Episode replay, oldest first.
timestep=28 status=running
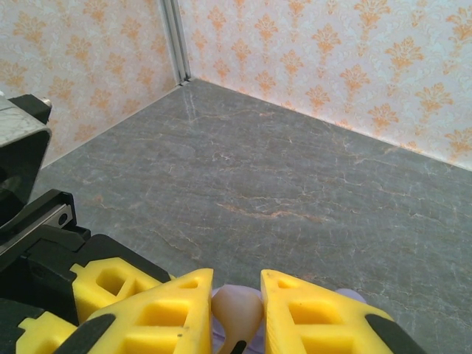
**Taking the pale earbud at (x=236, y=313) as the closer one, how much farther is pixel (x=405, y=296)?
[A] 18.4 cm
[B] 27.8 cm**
B

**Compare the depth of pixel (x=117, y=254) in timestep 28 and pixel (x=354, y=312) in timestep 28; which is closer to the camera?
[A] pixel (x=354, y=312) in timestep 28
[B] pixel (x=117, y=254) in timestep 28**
A

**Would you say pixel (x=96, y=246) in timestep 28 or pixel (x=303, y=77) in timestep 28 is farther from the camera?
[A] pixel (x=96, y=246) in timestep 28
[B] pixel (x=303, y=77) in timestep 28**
B

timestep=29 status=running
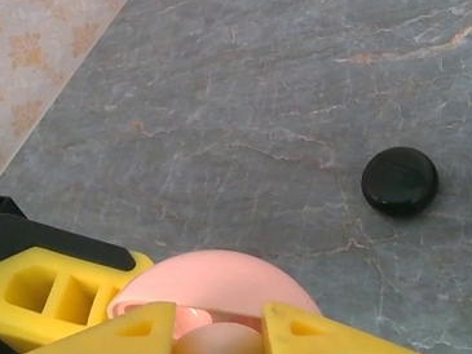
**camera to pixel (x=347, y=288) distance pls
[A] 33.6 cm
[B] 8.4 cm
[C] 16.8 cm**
A

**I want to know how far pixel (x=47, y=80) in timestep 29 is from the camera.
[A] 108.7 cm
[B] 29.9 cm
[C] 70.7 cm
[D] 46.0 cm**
C

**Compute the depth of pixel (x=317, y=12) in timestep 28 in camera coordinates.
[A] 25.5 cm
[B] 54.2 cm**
B

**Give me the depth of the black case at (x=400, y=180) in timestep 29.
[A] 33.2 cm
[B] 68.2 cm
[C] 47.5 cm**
A

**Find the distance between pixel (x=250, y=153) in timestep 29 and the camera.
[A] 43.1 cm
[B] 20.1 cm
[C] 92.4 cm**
A

